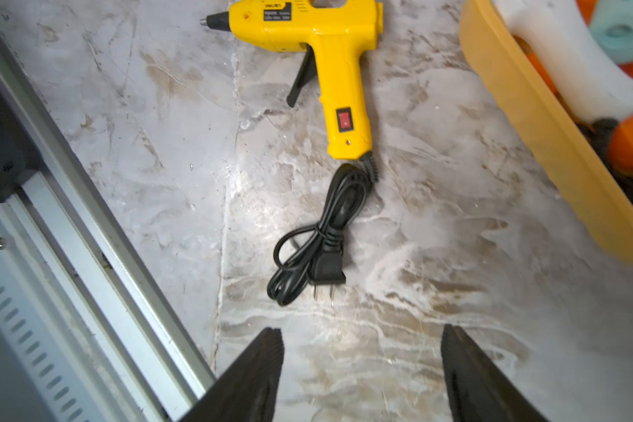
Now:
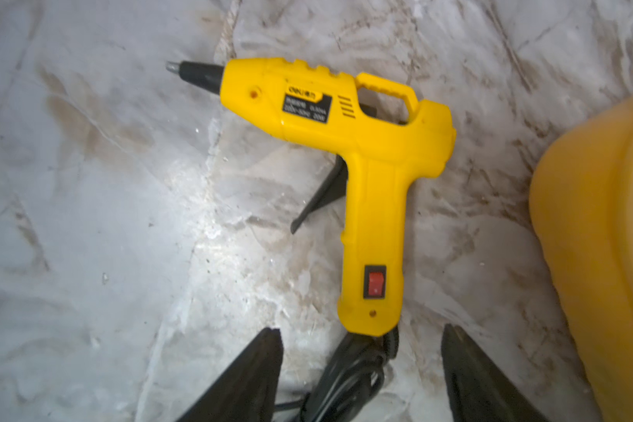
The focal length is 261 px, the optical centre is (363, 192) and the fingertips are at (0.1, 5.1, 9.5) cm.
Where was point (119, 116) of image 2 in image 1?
[182, 67]
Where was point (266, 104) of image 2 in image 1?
[254, 20]
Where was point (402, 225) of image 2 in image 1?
[357, 78]
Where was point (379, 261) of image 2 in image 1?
[345, 104]
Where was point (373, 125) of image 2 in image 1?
[320, 12]
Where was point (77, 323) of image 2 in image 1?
[182, 197]
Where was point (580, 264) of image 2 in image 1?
[488, 63]
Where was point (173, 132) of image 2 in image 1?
[212, 68]
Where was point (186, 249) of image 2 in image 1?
[232, 140]
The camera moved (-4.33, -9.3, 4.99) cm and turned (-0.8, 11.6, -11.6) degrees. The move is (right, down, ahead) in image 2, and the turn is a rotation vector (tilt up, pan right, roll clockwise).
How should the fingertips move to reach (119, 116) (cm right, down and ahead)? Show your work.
In image 1: (182, 67)
Lens distortion: small
Corrected for the turn = (182, 67) rotated by (0.8, -11.6, 11.6) degrees = (126, -6)
Shift in y = -6 − 116 = -122 px
Pixels from centre = -6 − 192 = -198 px
Depth = (focal length × move down − pixels from centre × move ahead) ÷ shift = (261 × (-9.3) − (-198) × 4.99) ÷ (-122) = (-2427.3 − (-988.02)) ÷ (-122) = -1439.28 ÷ (-122) = 11.8 cm
Right of the camera ≈ -11.1 cm
Down from the camera ≈ -3.2 cm
From the fingertips = (right, down, depth) − fingertips = (-11.1, -3.2, 11.8) − (0.1, 5.1, 9.5) = (-11.2, -8.3, 2.3) cm
Between the fingers? no
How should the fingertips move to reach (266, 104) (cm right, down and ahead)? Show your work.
In image 1: (254, 20)
Lens distortion: small, but non-square pixels can throw off triangulation
Estimated depth ≈ 11.0 cm
Right of the camera ≈ -4.1 cm
Down from the camera ≈ -3.5 cm
From the fingertips = (right, down, depth) − fingertips = (-4.1, -3.5, 11.0) − (0.1, 5.1, 9.5) = (-4.2, -8.6, 1.5) cm
Between the fingers? no
